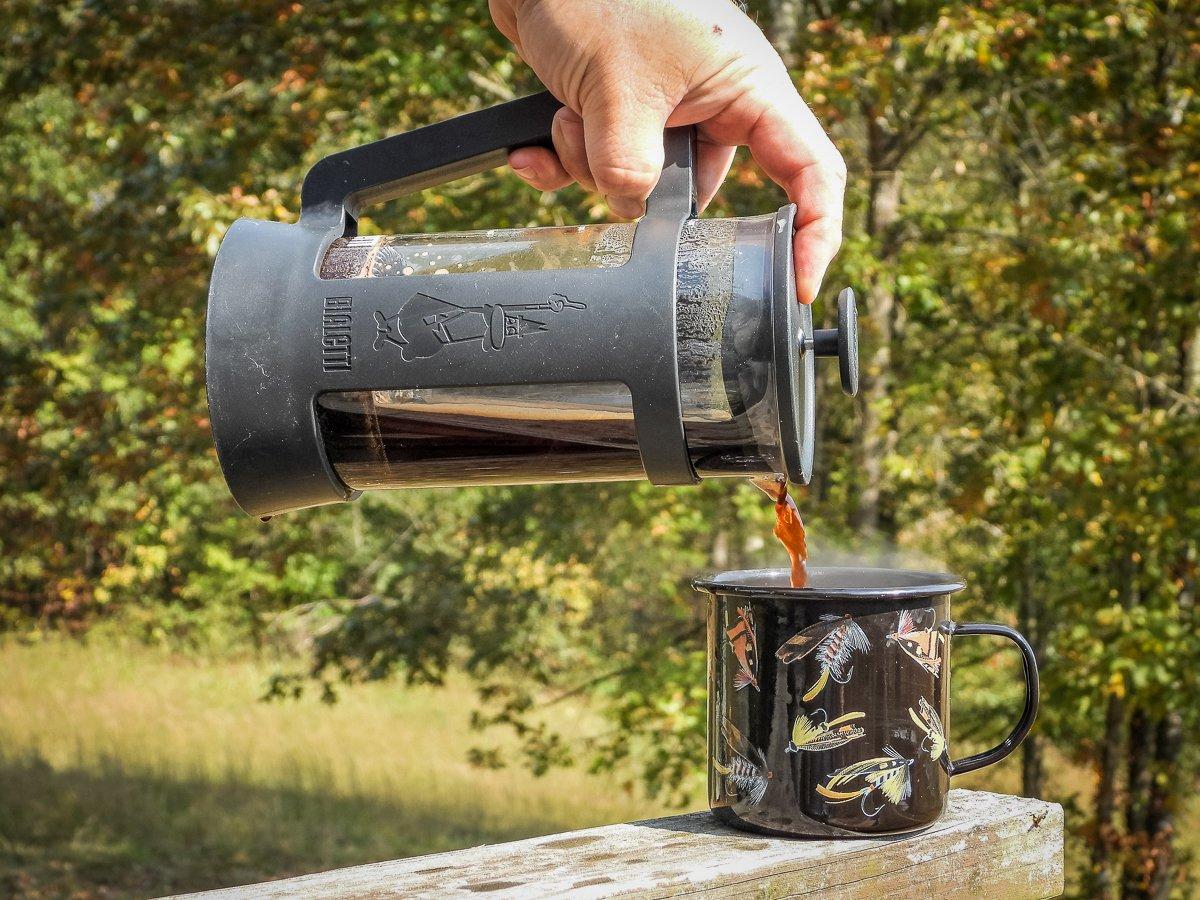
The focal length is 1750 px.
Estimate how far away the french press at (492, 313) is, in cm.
54.1
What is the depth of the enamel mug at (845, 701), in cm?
59.2
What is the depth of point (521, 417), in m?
0.54
